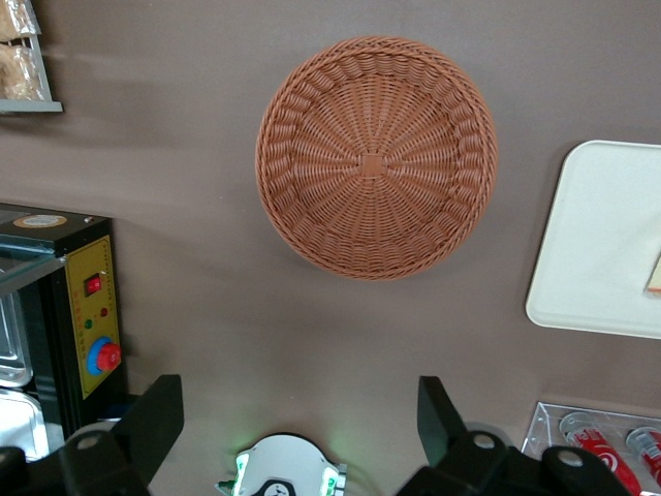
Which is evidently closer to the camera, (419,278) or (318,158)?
(318,158)

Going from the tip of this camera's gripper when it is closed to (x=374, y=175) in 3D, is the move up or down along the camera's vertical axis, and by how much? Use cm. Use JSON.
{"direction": "up", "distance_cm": 15.6}

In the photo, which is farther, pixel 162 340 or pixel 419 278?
pixel 162 340

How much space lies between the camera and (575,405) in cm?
63.4

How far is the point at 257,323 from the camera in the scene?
2.106 ft

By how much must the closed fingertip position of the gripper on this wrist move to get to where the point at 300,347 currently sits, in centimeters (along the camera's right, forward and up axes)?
(-4.2, 48.5, -10.0)

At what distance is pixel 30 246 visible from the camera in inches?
19.45

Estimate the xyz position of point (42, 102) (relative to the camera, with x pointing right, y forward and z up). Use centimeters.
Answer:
(-37.8, 51.8, 19.6)

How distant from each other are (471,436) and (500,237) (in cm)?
49.4

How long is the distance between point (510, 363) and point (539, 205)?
0.25 m

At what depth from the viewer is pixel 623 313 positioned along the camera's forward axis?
1.879ft

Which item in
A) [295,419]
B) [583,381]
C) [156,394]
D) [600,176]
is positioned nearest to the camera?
[156,394]

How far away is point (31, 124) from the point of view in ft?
1.86

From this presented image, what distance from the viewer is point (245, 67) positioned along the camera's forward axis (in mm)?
514

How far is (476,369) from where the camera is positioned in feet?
2.07

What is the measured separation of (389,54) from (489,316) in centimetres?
39.1

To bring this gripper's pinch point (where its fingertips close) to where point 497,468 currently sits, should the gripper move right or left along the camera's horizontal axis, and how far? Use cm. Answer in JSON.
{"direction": "right", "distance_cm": 5.1}

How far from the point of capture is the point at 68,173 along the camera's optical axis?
1.927 feet

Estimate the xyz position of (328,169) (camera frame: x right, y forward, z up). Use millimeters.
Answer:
(-6, 535, 111)

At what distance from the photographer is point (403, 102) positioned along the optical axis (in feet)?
1.63

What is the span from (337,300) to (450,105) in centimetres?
31.3

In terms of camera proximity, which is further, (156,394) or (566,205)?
(566,205)

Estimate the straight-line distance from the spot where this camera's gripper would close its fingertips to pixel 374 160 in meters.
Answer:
0.40

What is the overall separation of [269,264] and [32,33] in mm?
414

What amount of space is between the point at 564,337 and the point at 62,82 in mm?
802

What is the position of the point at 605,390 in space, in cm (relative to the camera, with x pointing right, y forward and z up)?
(42.4, 62.0, -21.3)

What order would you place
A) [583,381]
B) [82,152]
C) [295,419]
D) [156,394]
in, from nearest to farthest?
1. [156,394]
2. [82,152]
3. [583,381]
4. [295,419]
